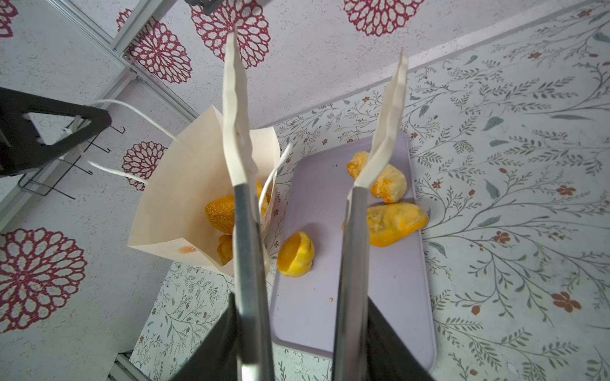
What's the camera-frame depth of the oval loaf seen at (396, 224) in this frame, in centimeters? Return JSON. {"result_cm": 31.3}
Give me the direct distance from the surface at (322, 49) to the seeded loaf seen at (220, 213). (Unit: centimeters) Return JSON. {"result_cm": 46.4}
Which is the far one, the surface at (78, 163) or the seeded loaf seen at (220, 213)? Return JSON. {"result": "surface at (78, 163)"}
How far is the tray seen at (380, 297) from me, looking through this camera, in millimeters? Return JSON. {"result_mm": 315}
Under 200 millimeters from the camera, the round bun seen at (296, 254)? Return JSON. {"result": false}
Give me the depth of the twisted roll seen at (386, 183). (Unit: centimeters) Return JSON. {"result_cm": 33.8}
